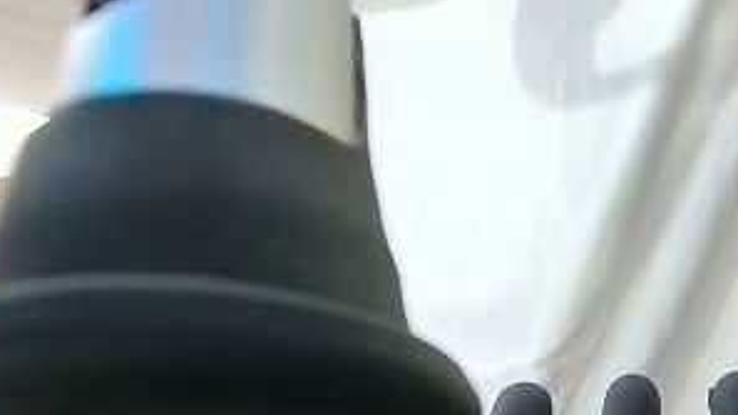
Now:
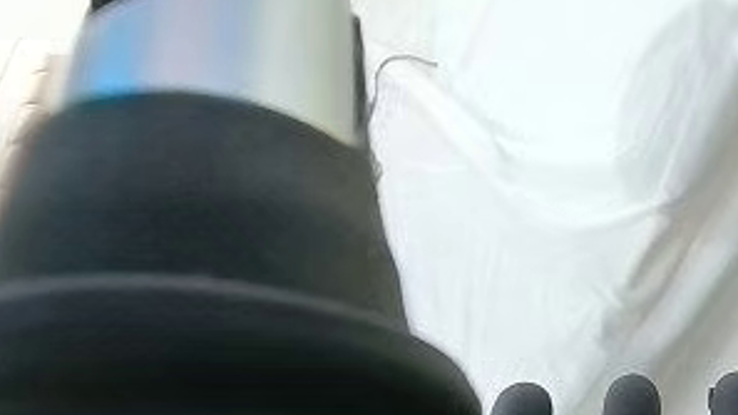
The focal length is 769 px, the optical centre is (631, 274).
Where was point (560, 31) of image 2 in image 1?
[419, 155]
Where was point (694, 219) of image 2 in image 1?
[578, 365]
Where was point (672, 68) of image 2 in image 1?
[539, 201]
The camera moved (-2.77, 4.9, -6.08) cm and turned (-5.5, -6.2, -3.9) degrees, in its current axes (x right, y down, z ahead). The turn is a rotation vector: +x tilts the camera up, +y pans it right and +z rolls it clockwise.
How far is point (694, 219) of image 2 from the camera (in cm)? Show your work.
In image 1: (578, 365)
Lens distortion: small
Corrected for the turn = (578, 365) rotated by (5.5, 6.2, 3.9) degrees = (658, 290)
Disparity in y = 290 - 219 = 71 px
Pixels from centre = 290 - 274 = 16 px
Depth = (focal length · move down - pixels from centre · move ahead) / disparity = (769 · 4.9 - 16 · (-6.08)) / 71 = (3768.1 - (-97.28)) / 71 = 3865.38 / 71 = 54.4 cm
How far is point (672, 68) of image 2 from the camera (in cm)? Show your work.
In image 1: (539, 201)
Lens distortion: small
Corrected for the turn = (539, 201) rotated by (5.5, 6.2, 3.9) degrees = (630, 123)
Disparity in y = 123 - 68 = 55 px
Pixels from centre = 123 - 274 = -151 px
Depth = (focal length · move down - pixels from centre · move ahead) / disparity = (769 · 4.9 - (-151) · (-6.08)) / 55 = (3768.1 - 918.08) / 55 = 2850.02 / 55 = 51.8 cm
